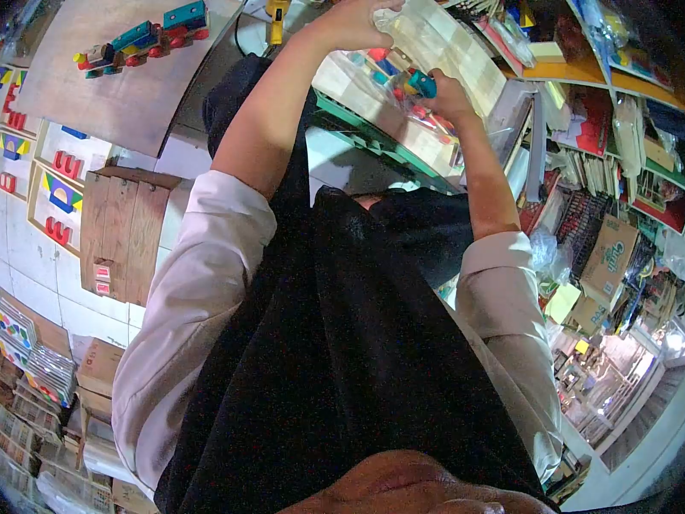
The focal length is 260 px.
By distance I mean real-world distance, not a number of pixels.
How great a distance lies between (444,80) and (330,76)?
0.21 metres

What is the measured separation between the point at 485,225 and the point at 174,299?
369mm

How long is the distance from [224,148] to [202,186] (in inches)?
1.78

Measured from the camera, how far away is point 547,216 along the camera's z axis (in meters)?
0.85

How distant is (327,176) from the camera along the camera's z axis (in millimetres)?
819

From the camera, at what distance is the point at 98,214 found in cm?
48.1

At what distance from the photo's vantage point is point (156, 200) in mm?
544

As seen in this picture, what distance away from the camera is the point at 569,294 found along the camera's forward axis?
3.759ft

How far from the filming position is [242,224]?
237mm

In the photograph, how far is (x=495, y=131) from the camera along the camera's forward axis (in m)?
0.56

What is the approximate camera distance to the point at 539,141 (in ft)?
1.51

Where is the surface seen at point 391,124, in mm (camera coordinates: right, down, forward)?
(107, -281, 504)

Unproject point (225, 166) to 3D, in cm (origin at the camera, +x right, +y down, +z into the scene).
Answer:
(-11.9, -9.3, 24.0)

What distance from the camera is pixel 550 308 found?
1.14m

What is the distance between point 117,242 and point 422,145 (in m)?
0.84

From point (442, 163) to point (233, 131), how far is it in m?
0.51

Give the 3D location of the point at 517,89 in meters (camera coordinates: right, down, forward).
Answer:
(0.498, -0.474, 0.507)

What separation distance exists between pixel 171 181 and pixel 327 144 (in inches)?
19.09
